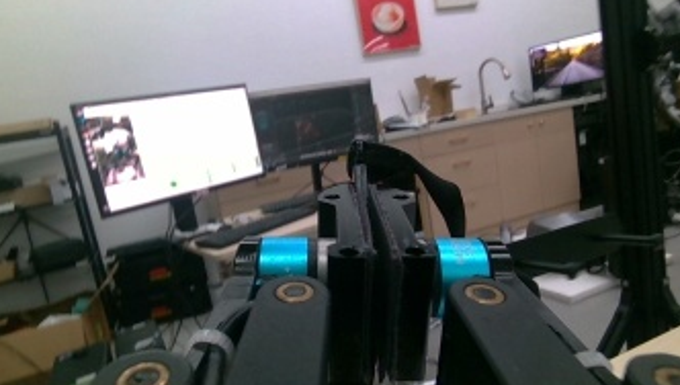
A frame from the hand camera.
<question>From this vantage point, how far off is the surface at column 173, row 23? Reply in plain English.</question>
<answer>It's 2.70 m away.</answer>
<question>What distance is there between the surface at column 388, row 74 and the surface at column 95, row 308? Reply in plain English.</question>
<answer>My estimate is 2.42 m.</answer>
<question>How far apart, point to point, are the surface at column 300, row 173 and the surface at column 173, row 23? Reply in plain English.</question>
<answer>It's about 1.24 m.</answer>
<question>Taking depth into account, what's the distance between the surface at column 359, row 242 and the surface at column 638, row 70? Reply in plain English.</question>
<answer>Estimated: 1.36 m.</answer>
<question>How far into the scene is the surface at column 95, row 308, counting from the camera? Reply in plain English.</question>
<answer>Its depth is about 2.22 m.</answer>
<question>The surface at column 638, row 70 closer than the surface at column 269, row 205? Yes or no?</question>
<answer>yes</answer>
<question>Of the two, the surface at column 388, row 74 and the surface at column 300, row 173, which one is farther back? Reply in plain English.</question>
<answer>The surface at column 388, row 74 is the farther one.</answer>
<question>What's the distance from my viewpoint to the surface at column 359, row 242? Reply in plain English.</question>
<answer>0.09 m or so.</answer>
